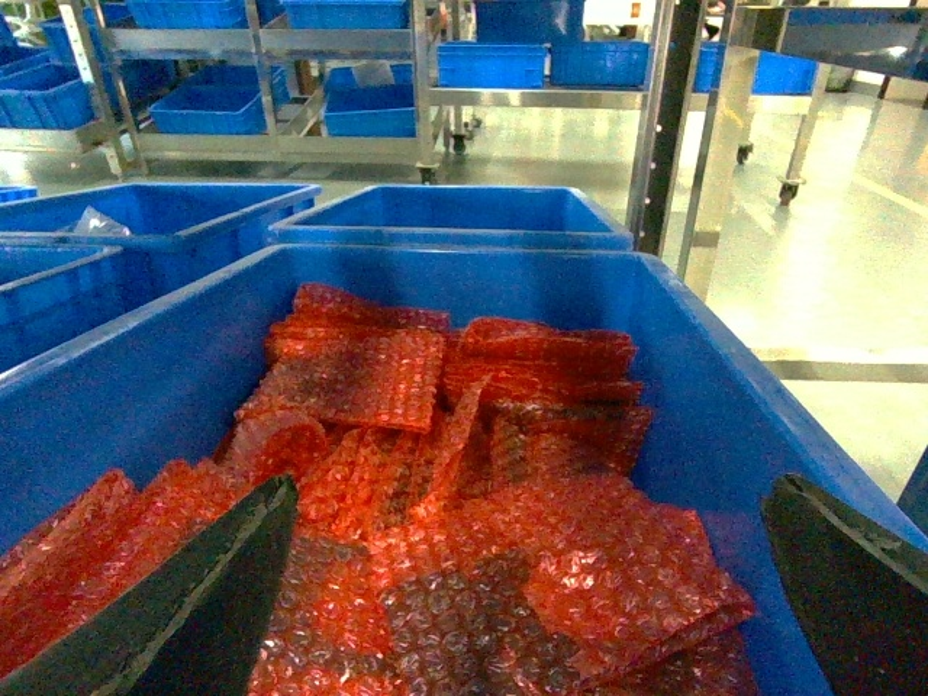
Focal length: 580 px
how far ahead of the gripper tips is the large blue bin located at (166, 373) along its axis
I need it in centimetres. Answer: 22.5 centimetres forward.
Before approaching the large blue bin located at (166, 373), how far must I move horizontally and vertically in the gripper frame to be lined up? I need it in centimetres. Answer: The gripper should go 20.0 centimetres to the left and 11.5 centimetres down.
